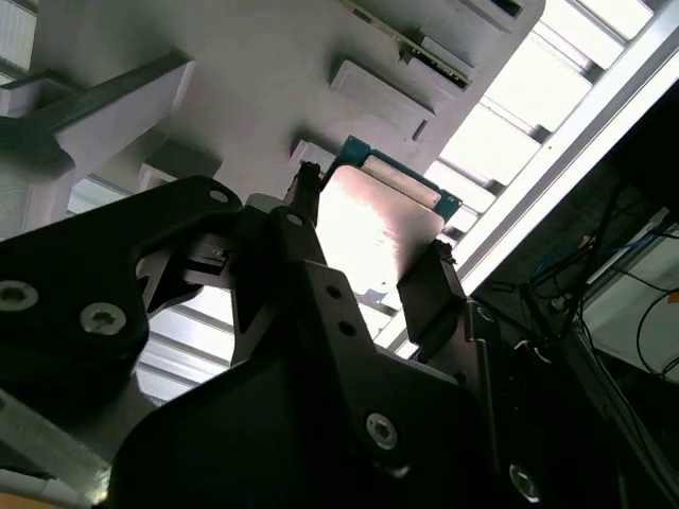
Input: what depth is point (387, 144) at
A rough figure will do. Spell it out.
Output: Twenty-four centimetres.
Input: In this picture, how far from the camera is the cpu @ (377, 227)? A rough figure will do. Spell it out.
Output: Fourteen centimetres.
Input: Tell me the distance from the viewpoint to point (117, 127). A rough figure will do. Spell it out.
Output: Sixteen centimetres.
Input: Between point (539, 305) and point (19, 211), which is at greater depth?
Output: Point (539, 305).
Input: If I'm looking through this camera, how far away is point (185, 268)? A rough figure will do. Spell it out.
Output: Ten centimetres.
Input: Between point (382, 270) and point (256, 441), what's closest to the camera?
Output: Point (256, 441).
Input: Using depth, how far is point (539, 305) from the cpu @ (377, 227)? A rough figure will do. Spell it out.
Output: One hundred twenty-seven centimetres.
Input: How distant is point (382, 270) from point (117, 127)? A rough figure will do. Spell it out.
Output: Twelve centimetres.
